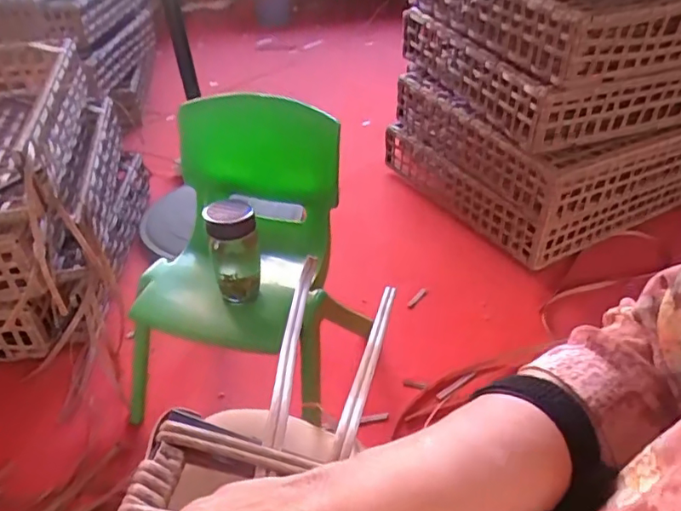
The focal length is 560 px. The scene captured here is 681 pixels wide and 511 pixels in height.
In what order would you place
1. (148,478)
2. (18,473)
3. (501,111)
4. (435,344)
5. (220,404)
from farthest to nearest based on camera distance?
(501,111) > (435,344) > (220,404) > (18,473) > (148,478)

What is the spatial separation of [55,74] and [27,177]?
0.352 metres

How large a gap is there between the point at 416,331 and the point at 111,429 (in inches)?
27.55

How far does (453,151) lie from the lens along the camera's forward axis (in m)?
1.816

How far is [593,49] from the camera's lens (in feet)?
4.297

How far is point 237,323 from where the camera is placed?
0.906 m

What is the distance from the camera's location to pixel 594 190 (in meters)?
1.409

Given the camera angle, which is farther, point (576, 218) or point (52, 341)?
point (576, 218)

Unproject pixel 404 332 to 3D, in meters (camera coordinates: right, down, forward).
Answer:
(0.156, 0.187, 1.371)

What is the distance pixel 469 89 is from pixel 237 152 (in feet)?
3.203

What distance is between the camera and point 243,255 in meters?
0.922

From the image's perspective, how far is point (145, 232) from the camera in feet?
5.040

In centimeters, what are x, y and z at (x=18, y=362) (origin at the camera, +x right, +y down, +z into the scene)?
(-66.2, 22.0, 116.1)

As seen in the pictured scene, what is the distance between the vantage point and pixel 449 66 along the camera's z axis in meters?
1.923

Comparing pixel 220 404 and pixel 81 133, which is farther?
pixel 81 133

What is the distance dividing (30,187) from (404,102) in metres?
1.367

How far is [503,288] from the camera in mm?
1440

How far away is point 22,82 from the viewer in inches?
57.52

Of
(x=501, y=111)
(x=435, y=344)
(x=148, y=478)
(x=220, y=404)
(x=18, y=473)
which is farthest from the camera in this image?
(x=501, y=111)

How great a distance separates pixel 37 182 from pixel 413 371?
906 millimetres

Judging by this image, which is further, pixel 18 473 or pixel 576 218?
pixel 576 218

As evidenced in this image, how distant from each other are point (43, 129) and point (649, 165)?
1459mm

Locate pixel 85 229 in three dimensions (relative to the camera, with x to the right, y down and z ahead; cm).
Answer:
(-50.4, -5.1, 111.7)
